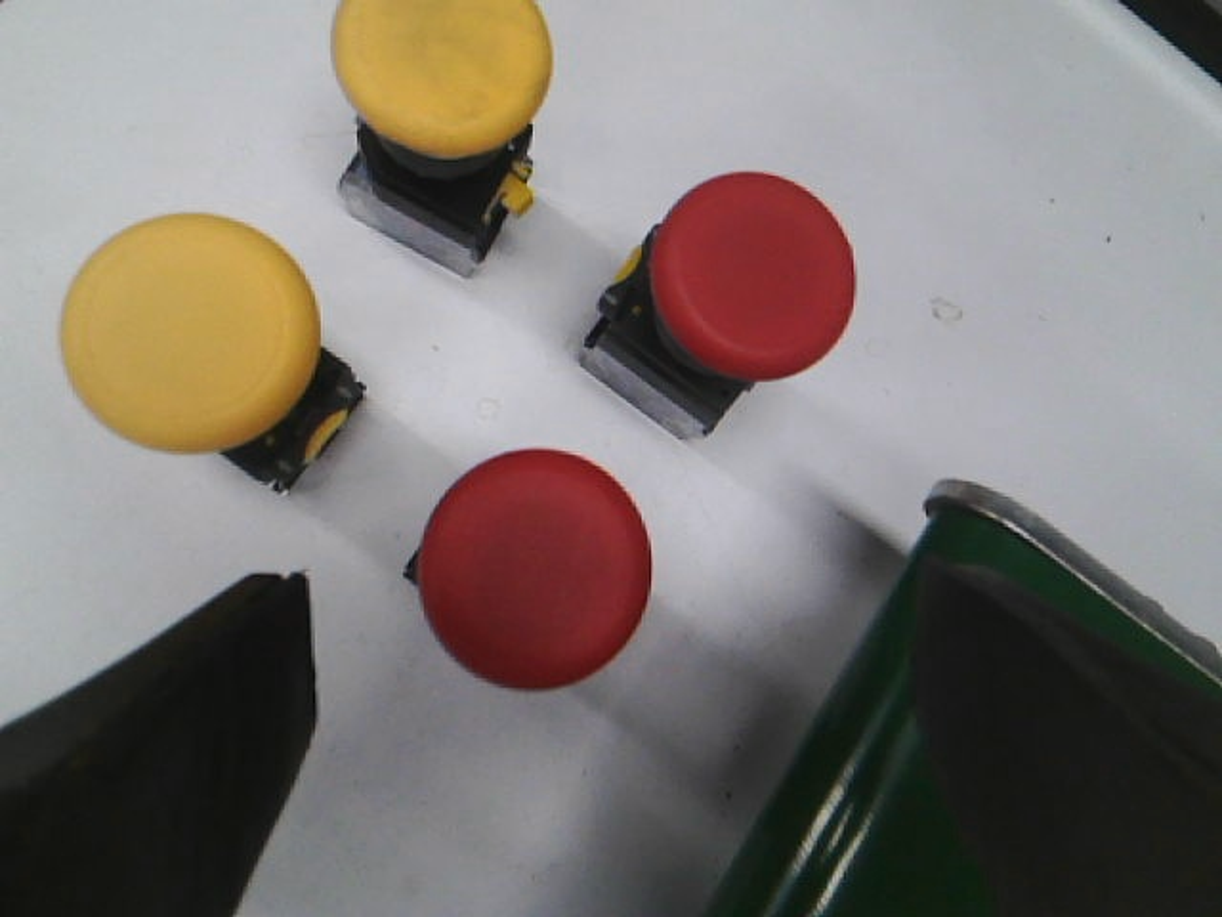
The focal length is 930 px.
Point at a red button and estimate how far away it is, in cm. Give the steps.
Pixel: (531, 564)
Endpoints: (533, 449), (533, 686)
Apparent span = 686 - 449 = 237 px
Real span ≈ 3.8 cm
Distance from the camera = focal length * real span / apparent span = 930 * 3.8 / 237 = 14.9 cm
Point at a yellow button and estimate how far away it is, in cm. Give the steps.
Pixel: (188, 333)
Endpoints: (190, 214), (190, 451)
Apparent span = 451 - 214 = 237 px
Real span ≈ 3.8 cm
Distance from the camera = focal length * real span / apparent span = 930 * 3.8 / 237 = 14.9 cm
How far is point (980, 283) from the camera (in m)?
0.26
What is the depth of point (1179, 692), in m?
0.08
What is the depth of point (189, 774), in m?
0.08
